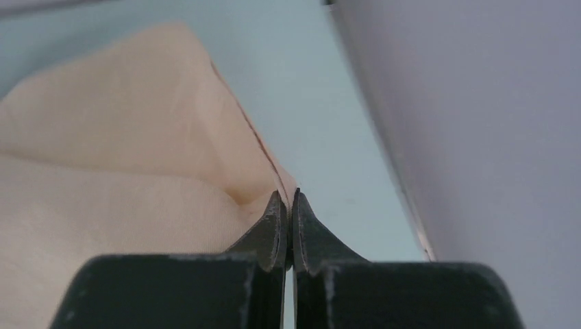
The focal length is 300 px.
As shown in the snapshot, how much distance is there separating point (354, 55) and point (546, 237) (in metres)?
0.332

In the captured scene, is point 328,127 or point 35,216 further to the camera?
point 328,127

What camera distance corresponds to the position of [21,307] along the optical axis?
0.254 metres

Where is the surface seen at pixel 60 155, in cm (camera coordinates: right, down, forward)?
(-21.9, -0.9, 27.5)

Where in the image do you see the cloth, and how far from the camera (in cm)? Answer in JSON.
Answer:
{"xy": [137, 171], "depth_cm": 28.8}

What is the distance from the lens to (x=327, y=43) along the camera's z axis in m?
0.414

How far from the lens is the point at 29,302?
0.255m

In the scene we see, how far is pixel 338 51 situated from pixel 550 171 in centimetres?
29.0

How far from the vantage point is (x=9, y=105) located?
10.24 inches

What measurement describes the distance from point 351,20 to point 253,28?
0.162m

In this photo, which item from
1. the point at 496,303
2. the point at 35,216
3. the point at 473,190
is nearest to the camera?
the point at 496,303

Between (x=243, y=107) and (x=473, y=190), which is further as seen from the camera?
(x=473, y=190)

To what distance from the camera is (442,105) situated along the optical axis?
38.9cm

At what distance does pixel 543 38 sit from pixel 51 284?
0.500 meters

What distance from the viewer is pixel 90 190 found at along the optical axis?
0.275m

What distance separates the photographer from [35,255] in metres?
0.257

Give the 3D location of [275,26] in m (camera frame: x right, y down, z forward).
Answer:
(-0.023, -0.180, 0.384)

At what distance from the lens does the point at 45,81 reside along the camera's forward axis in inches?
10.55
